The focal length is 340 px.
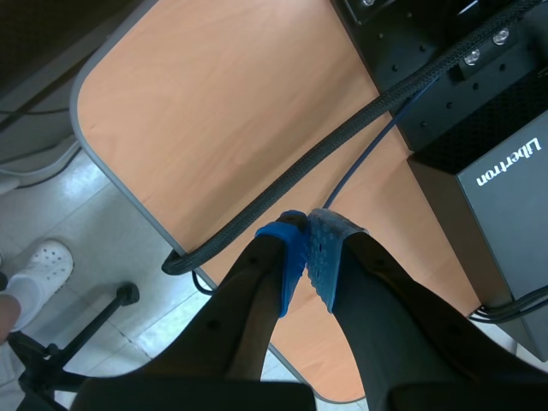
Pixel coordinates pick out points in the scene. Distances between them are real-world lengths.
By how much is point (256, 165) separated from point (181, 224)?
3.54 inches

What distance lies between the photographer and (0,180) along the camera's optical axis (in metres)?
0.902

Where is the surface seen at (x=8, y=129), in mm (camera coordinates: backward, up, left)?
(-530, 131, 427)

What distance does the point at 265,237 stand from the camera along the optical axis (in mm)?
107

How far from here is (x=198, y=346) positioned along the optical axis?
64 millimetres

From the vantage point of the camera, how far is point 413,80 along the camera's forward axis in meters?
0.265

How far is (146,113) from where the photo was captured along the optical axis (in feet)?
0.934

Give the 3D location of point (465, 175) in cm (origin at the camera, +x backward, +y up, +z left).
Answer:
(-26.3, 2.9, -14.8)

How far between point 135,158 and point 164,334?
1048 mm

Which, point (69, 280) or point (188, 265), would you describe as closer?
point (188, 265)

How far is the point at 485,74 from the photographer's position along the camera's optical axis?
312 millimetres

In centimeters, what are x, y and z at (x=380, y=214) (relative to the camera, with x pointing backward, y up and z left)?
(-34.8, -0.2, -10.7)

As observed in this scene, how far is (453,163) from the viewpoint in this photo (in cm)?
27.8

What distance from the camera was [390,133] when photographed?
1.056 feet

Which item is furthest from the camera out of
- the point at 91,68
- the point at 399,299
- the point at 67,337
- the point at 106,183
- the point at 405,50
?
the point at 67,337

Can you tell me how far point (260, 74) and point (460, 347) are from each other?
0.897ft

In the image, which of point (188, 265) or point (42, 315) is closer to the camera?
point (188, 265)

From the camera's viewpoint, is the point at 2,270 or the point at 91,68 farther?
the point at 2,270

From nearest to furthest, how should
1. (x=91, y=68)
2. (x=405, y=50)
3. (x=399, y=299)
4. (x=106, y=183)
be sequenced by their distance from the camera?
(x=399, y=299) < (x=91, y=68) < (x=405, y=50) < (x=106, y=183)

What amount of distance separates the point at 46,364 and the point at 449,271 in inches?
41.74

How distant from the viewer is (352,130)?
0.285 m

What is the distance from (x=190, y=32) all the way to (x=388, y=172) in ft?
0.720

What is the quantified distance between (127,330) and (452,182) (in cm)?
118.5
